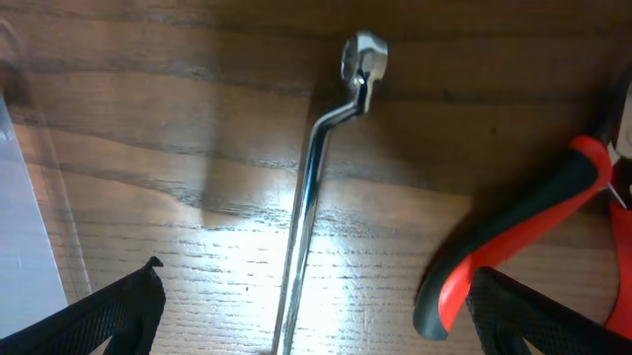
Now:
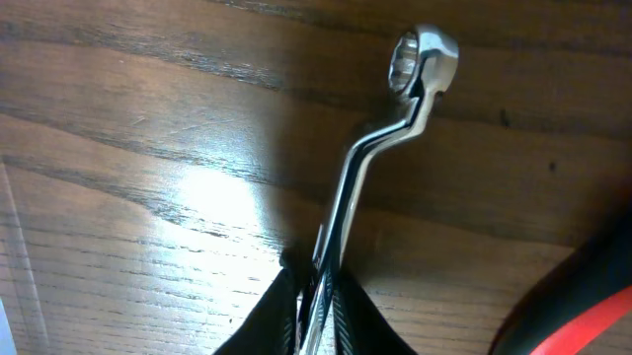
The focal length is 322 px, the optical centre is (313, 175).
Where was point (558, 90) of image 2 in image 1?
[486, 69]
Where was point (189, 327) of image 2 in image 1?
[213, 298]
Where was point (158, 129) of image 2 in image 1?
[177, 131]
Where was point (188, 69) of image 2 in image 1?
[197, 81]
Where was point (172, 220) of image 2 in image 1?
[192, 204]
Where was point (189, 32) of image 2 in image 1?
[195, 53]
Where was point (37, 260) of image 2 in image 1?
[87, 249]
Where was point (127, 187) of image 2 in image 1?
[156, 180]
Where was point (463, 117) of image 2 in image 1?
[414, 98]
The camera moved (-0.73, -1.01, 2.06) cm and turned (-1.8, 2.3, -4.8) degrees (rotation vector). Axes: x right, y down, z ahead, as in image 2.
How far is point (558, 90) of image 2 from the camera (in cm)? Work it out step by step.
Same point in image 1: (486, 69)
Lens distortion: small
Without the rotation = (486, 69) rotated by (1.8, -2.3, 4.8) degrees = (480, 74)
Parallax in x = 480 - 558 = -78 px
Pixels from centre = 480 - 313 = 167 px
Depth = (focal length * move right - pixels from centre * move ahead) / parallax = (322 * (-0.73) - 167 * 2.06) / (-78) = (-235.06 - 344.02) / (-78) = -579.08 / (-78) = 7.4 cm
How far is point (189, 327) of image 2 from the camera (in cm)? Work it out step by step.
Same point in image 1: (213, 298)
Lens distortion: small
Without the rotation = (213, 298) rotated by (1.8, -2.3, 4.8) degrees = (190, 279)
Parallax in y = 279 - 327 = -48 px
Pixels from centre = 279 - 175 = 104 px
Depth = (focal length * move down - pixels from centre * move ahead) / parallax = (322 * (-1.01) - 104 * 2.06) / (-48) = (-325.22 - 214.24) / (-48) = -539.46 / (-48) = 11.2 cm
